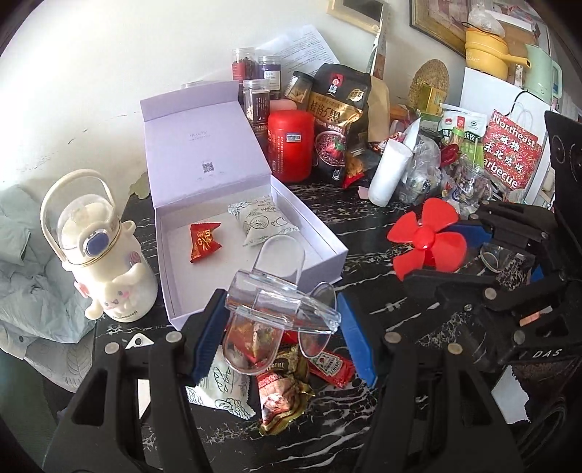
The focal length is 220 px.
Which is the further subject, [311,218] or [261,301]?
[311,218]

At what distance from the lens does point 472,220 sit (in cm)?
10.9

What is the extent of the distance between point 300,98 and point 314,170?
0.641ft

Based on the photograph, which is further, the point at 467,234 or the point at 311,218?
the point at 311,218

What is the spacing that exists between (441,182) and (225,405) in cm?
55.9

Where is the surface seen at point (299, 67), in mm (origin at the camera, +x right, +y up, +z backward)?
(41, 451, -484)

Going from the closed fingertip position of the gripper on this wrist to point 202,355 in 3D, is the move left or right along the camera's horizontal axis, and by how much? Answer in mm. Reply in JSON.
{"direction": "left", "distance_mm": 30}

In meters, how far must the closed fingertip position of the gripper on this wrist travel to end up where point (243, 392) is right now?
0.130

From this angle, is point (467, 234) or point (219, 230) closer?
point (467, 234)

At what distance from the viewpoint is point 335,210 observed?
42.8 centimetres

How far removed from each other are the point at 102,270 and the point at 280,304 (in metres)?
0.196

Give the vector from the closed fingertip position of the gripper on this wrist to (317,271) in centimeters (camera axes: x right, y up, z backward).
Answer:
(4.0, -1.0, -13.0)

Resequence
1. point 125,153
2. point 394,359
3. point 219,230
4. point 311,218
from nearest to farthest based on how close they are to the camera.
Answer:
1. point 394,359
2. point 311,218
3. point 219,230
4. point 125,153

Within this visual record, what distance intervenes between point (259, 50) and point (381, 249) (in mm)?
560

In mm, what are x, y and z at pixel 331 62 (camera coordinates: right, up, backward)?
(133, 480, -485)

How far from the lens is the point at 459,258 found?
89mm

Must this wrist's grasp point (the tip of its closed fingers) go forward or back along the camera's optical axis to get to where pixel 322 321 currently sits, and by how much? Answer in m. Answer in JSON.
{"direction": "back", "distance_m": 0.027}

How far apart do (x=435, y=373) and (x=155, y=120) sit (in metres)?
0.559

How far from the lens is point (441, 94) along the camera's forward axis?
0.492 m

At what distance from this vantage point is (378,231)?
15.08 inches

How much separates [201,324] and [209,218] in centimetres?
34.0

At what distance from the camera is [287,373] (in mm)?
165

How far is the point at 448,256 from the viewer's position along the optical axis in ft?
0.311

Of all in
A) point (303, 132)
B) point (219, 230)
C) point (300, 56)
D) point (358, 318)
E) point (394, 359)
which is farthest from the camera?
point (300, 56)

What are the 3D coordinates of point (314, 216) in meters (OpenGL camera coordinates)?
(0.043, 0.024, -0.321)

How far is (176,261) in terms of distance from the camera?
31.9cm

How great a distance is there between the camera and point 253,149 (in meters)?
0.415
